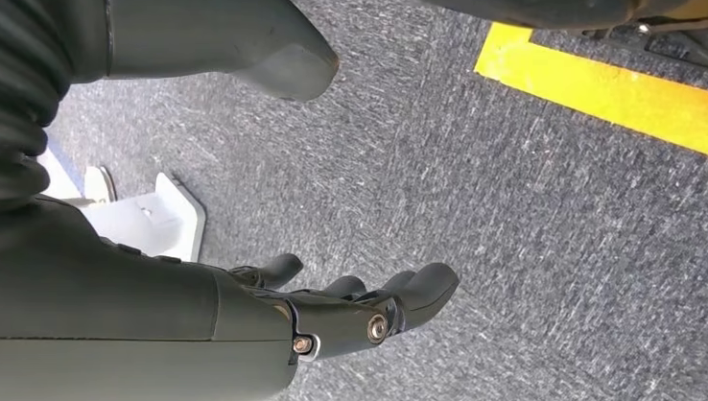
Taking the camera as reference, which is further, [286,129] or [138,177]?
[138,177]

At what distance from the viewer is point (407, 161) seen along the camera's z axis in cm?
76.2

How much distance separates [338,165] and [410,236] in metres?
0.220

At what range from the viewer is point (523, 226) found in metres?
0.642

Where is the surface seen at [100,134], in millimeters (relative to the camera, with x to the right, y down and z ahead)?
(-1095, -284, 1740)

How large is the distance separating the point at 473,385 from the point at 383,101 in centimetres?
53.8

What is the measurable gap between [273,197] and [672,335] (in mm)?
801

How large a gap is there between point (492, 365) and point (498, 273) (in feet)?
0.532

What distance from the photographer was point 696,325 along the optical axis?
51.8cm

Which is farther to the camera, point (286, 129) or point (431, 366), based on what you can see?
point (286, 129)

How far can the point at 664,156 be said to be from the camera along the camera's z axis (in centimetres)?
52.1

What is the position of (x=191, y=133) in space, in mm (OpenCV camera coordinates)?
(-496, -203, 1244)

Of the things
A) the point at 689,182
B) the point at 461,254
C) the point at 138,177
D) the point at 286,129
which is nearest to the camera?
the point at 689,182

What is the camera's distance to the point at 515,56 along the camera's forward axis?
2.044 ft

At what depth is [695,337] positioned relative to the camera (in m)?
0.521

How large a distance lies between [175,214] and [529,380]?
3.413 feet

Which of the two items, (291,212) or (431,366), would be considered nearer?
(431,366)

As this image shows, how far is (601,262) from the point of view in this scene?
577mm

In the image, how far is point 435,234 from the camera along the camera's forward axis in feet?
2.433

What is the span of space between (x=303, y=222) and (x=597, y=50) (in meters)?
0.648

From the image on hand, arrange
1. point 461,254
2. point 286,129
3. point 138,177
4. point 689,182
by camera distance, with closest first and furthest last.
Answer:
point 689,182
point 461,254
point 286,129
point 138,177

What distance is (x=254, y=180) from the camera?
1.066 metres

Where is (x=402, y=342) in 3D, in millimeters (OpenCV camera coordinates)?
(95, 283, 814)
